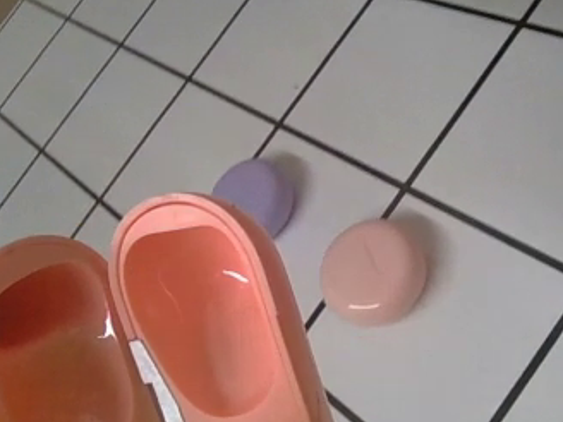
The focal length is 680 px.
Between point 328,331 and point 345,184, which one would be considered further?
point 345,184

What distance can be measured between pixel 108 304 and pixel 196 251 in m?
0.02

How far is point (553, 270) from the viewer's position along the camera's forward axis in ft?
0.88

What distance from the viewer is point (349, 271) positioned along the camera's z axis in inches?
11.63

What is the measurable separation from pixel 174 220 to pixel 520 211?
0.750ft

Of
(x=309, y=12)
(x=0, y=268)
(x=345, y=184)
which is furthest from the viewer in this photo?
(x=309, y=12)

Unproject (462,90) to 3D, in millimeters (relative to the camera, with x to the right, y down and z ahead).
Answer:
(90, -60, 333)

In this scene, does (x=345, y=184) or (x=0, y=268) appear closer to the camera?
(x=0, y=268)

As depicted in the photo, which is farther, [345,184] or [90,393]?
[345,184]

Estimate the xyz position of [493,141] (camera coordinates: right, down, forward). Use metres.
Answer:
(0.098, -0.032, 0.310)

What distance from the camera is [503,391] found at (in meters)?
0.26

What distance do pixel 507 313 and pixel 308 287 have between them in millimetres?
100

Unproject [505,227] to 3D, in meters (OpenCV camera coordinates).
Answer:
(0.097, 0.007, 0.287)

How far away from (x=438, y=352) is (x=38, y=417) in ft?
0.69

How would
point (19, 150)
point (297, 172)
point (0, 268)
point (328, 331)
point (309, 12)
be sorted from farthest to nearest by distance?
1. point (19, 150)
2. point (309, 12)
3. point (297, 172)
4. point (328, 331)
5. point (0, 268)

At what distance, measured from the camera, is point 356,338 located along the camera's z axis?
302 millimetres

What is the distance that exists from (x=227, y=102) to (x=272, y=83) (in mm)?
33

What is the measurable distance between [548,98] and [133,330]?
0.859 ft

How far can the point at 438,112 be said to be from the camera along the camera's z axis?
33.5 cm

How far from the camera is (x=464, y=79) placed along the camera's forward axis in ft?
1.10

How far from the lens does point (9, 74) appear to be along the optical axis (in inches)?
24.23

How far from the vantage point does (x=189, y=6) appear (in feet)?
1.66

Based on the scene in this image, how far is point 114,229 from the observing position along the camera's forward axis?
43.6 centimetres
